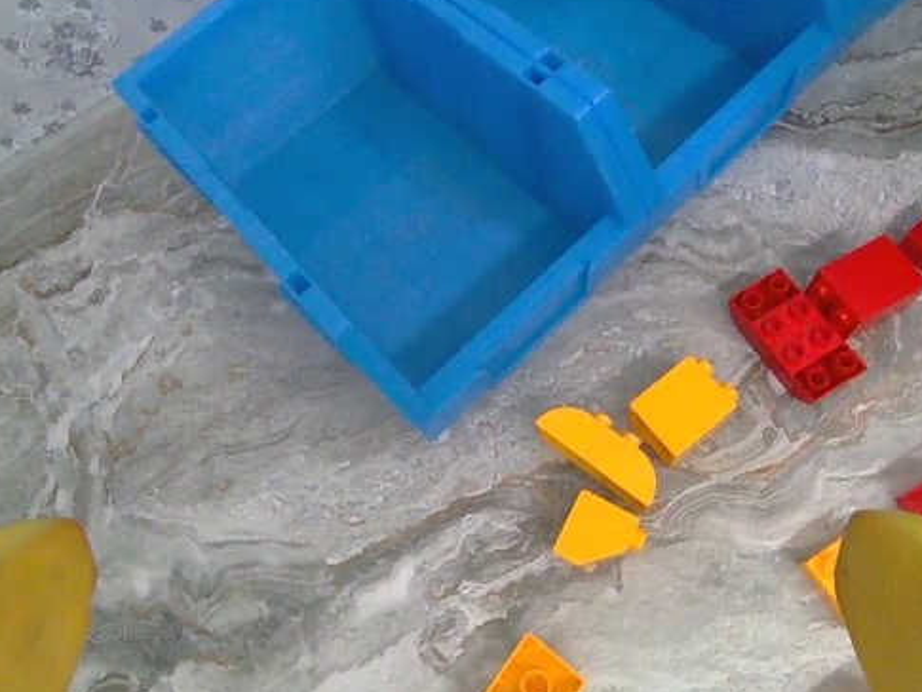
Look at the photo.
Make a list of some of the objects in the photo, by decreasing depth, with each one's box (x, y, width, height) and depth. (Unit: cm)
red toy block: [730, 270, 137, 133]; 36.2 cm
yellow toy block: [629, 357, 109, 109]; 34.7 cm
yellow toy block: [536, 407, 122, 102]; 34.3 cm
yellow toy block: [553, 490, 93, 77]; 33.3 cm

